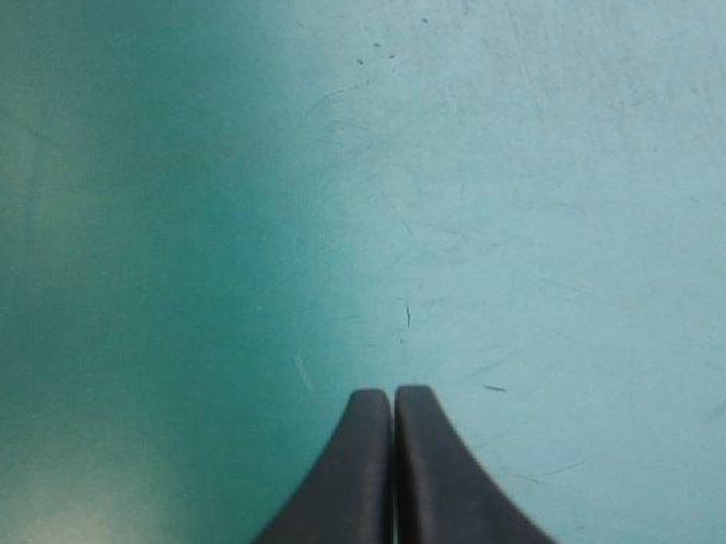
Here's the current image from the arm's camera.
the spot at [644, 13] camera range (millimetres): 366
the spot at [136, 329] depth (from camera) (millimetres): 327
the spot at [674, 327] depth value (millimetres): 321
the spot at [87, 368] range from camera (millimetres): 323
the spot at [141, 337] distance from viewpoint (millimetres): 326
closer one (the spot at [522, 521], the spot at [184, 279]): spot at [522, 521]
